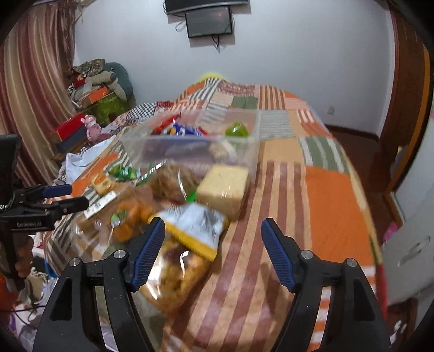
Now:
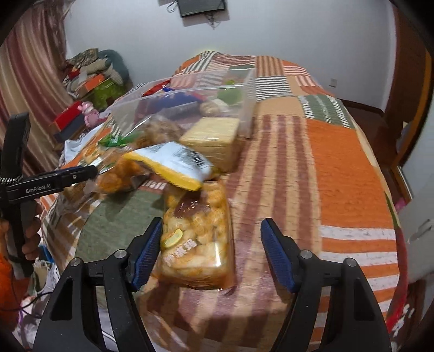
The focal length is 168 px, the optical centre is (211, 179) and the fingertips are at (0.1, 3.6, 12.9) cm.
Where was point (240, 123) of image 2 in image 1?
[248, 175]
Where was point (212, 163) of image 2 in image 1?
[223, 216]
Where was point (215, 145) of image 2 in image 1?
[227, 199]
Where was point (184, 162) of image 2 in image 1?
[205, 231]
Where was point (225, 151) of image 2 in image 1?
[235, 205]
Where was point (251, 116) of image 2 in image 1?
[257, 161]
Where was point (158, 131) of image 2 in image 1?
[171, 175]
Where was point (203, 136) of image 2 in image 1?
[216, 190]
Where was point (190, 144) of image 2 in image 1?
[206, 202]
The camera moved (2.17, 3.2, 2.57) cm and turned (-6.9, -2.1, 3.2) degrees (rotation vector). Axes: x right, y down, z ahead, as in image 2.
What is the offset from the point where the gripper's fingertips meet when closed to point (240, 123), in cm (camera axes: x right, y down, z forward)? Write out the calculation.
Same point in image 1: (248, 175)
Lens distortion: too large to triangulate
Estimated depth ≈ 19.7 cm
Right of the camera ≈ 3.5 cm
Down from the camera ≈ -6.9 cm
Offset = (right, down, depth) - fingertips = (3.5, -6.9, 19.7) - (0.1, 3.6, 12.9) = (3.4, -10.5, 6.8) cm
Would the fingertips close on that exact spot? no
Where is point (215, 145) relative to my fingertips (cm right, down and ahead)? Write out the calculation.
Same point in image 1: (227, 199)
Lens distortion: small
With the camera's turn undone = (227, 199) rotated by (6.9, 2.1, -3.2) degrees = (234, 178)
Disparity in y = 178 - 145 = 33 px
Pixels from centre = 178 - 179 = -1 px
Depth = (focal length * move down - pixels from centre * move ahead) / disparity = (168 * 3.2 - (-1) * 2.57) / 33 = (537.6 - (-2.57)) / 33 = 540.17 / 33 = 16.4 cm
Right of the camera = (x - centre x) * depth / focal length = (215 - 211) * 16.4 / 168 = 0.4 cm
Down from the camera = (y - centre y) * depth / focal length = (145 - 179) * 16.4 / 168 = -3.3 cm
Offset = (right, down, depth) - fingertips = (0.4, -3.3, 16.4) - (0.1, 3.6, 12.9) = (0.3, -6.9, 3.5) cm
Would the fingertips close on that exact spot? no
